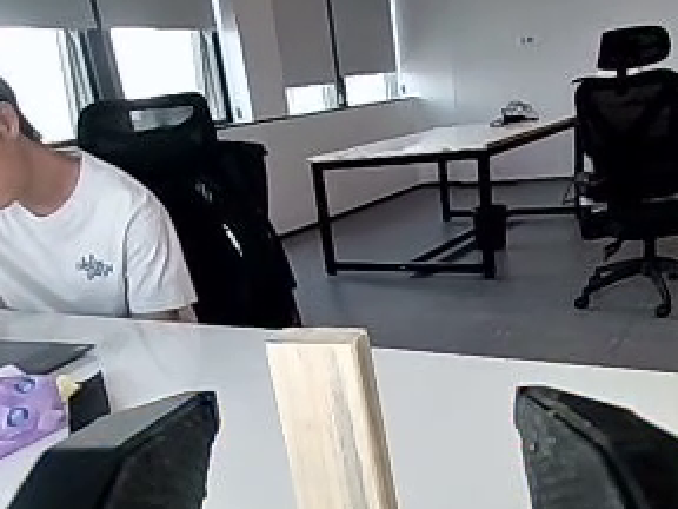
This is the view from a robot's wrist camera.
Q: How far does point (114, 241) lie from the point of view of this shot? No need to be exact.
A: 118 centimeters
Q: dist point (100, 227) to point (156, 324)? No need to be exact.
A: 20 centimeters
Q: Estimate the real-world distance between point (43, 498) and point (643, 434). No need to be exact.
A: 6 centimeters
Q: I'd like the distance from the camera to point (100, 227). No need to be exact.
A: 118 centimeters
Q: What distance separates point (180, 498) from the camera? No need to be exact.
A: 8 centimeters
